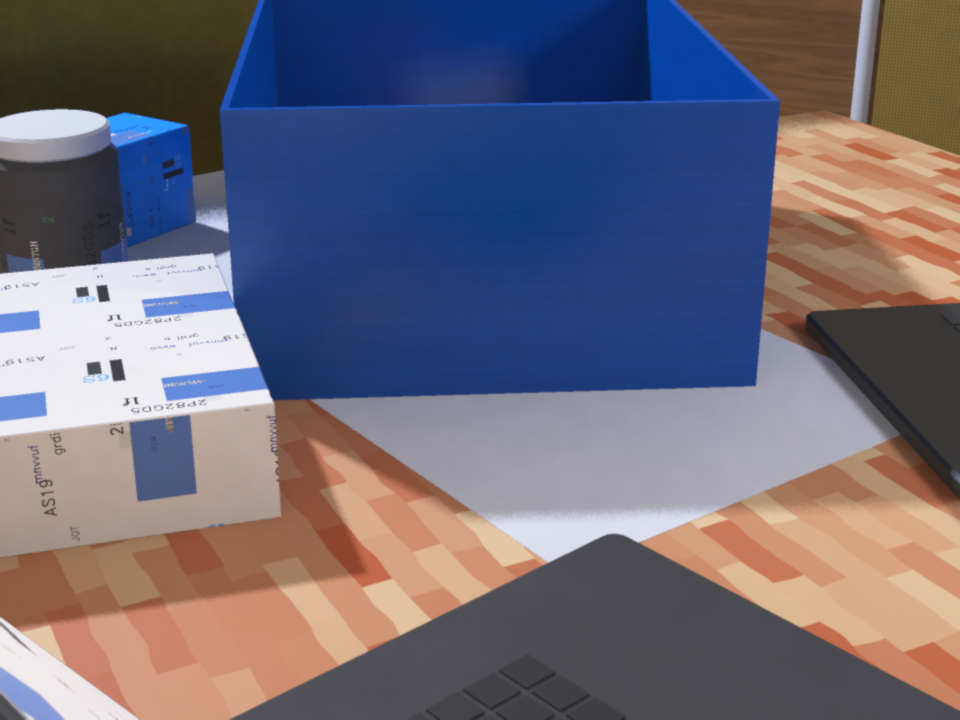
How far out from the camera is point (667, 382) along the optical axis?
2.830ft

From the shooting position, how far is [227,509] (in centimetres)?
71.7

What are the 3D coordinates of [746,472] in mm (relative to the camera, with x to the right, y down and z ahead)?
(139, 59, 770)

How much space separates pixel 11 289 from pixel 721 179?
0.403m

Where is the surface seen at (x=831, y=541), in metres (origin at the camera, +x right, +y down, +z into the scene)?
(0.168, 0.087, 0.708)

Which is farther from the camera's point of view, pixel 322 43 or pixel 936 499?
pixel 322 43

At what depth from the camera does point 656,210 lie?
819 millimetres

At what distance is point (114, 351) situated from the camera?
75.7cm

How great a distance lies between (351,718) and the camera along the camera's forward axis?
22.21 inches

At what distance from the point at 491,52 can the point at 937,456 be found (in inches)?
21.80

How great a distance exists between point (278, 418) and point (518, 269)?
158mm

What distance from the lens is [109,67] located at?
144.4 cm

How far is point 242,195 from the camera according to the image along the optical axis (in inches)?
31.45

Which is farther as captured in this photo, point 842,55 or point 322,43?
point 842,55

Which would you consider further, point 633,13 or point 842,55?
point 842,55

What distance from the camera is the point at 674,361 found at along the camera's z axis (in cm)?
85.7

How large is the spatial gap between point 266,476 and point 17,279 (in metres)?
0.235
